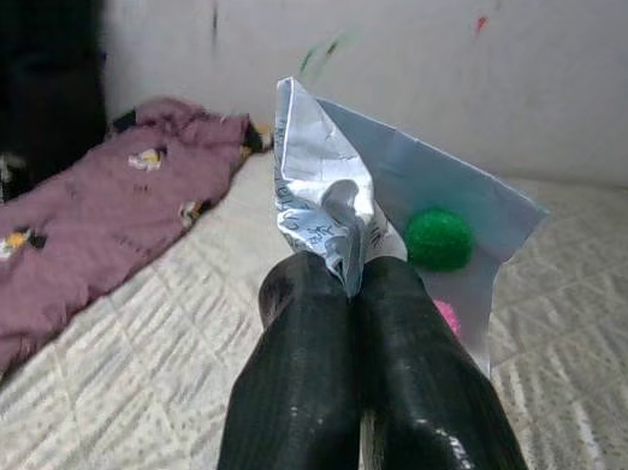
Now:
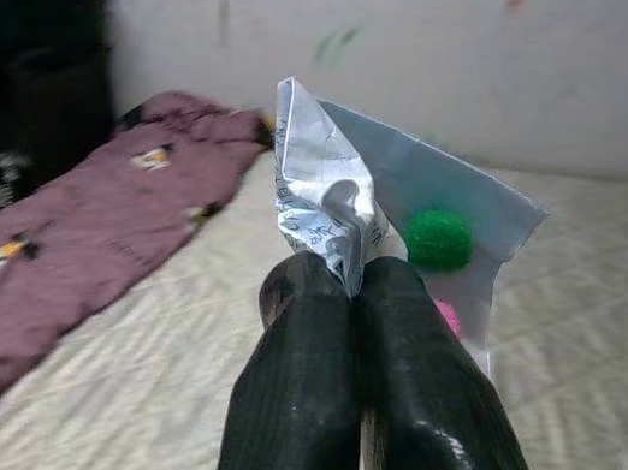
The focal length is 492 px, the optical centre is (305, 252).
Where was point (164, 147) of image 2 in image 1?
[157, 149]
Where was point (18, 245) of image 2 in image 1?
[25, 236]
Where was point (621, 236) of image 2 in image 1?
[577, 230]
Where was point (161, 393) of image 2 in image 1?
[169, 362]
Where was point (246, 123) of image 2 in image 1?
[234, 127]
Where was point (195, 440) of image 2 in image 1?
[203, 399]
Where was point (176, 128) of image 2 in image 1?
[167, 131]
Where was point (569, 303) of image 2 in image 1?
[530, 286]
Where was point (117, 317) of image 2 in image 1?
[124, 299]
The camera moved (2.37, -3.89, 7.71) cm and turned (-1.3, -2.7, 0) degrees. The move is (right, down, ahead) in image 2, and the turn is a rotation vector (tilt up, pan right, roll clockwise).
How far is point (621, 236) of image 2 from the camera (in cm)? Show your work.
Match in image 1: (577, 230)
Lens distortion: small
Without the rotation = (577, 230) rotated by (1.3, 2.7, 0) degrees = (608, 218)
Disparity in y = 218 - 236 = -18 px
Pixels from centre = 218 - 252 = -34 px
Depth = (focal length · move down - pixels from centre · move ahead) / disparity = (492 · (-3.89) - (-34) · 7.71) / (-18) = (-1913.88 - (-262.14)) / (-18) = -1651.74 / (-18) = 91.8 cm
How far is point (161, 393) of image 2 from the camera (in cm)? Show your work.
Match in image 1: (169, 362)
Lens distortion: small
Without the rotation = (169, 362) rotated by (1.3, 2.7, 0) degrees = (194, 349)
Disparity in y = 349 - 393 = -44 px
Pixels from centre = 349 - 252 = 97 px
Depth = (focal length · move down - pixels from centre · move ahead) / disparity = (492 · (-3.89) - 97 · 7.71) / (-44) = (-1913.88 - 747.87) / (-44) = -2661.75 / (-44) = 60.5 cm
